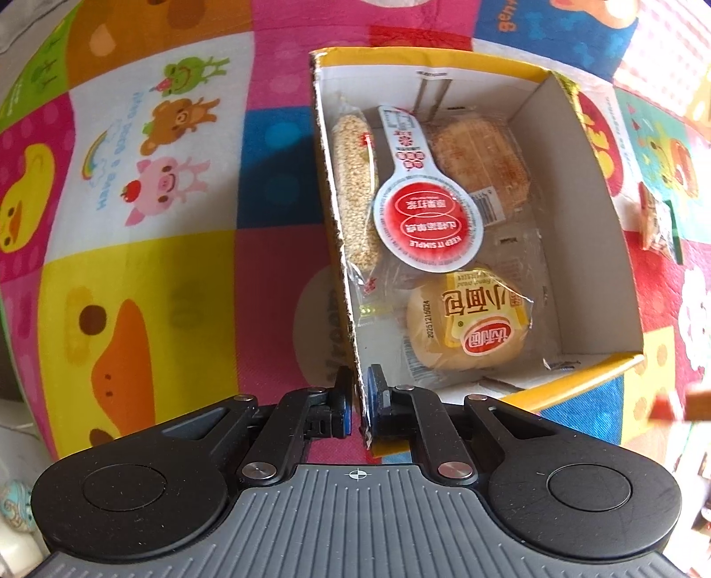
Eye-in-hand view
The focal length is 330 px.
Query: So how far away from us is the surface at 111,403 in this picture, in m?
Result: 0.17m
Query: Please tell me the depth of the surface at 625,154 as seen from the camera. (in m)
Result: 0.25m
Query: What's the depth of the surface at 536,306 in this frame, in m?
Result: 0.19m
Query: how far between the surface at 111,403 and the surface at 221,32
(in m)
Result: 0.30m
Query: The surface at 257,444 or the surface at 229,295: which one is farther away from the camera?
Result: the surface at 229,295
